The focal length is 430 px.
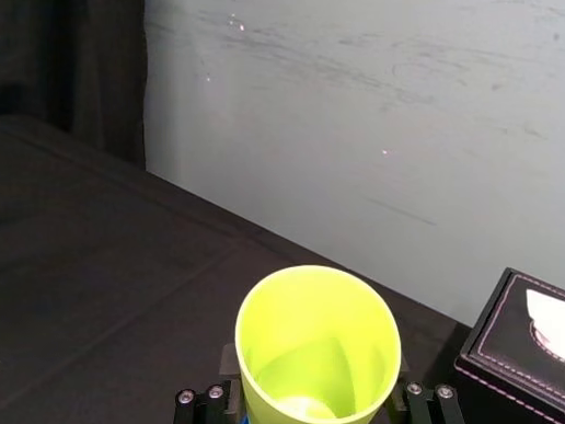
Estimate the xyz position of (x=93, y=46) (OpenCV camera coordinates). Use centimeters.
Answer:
(-36.2, -31.7, 82.9)

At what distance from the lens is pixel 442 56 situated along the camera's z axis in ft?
1.943

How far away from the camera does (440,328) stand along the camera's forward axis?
0.421 m

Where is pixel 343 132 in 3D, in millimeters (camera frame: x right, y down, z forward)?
(102, -134, 729)

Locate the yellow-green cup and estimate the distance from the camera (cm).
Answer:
(318, 352), 18.7 cm

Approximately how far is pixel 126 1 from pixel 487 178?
0.676 meters

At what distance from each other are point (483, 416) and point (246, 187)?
70.2 cm

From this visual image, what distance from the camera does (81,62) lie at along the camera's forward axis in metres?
0.841

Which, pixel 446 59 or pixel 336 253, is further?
pixel 336 253

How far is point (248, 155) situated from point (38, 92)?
405 mm

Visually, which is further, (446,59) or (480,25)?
(446,59)

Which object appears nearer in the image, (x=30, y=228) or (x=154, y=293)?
(x=154, y=293)

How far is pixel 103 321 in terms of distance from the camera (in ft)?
1.277

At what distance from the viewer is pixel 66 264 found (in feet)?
1.483

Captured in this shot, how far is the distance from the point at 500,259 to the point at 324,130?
0.348m

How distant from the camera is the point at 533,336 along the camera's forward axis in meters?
0.286

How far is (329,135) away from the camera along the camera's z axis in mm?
749

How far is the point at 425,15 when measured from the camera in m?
0.588
